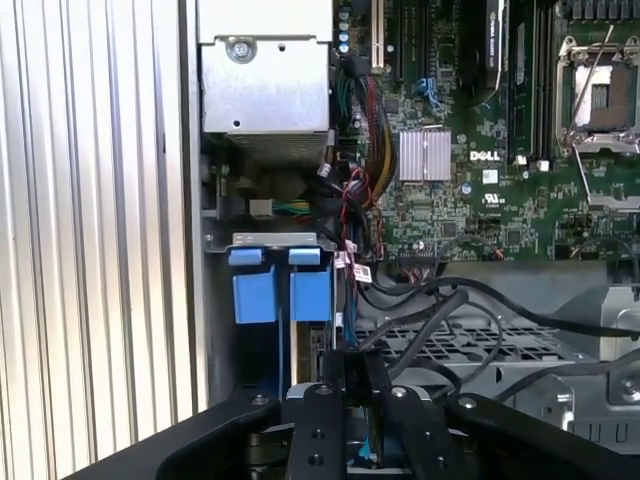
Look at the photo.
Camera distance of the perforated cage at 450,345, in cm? 31.3
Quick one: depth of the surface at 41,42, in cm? 34.6
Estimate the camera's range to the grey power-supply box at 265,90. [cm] 19.6
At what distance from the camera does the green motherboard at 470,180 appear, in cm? 34.6
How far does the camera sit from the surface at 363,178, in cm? 28.5
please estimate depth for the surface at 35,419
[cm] 36.4
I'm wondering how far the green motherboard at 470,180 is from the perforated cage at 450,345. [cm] 14.3
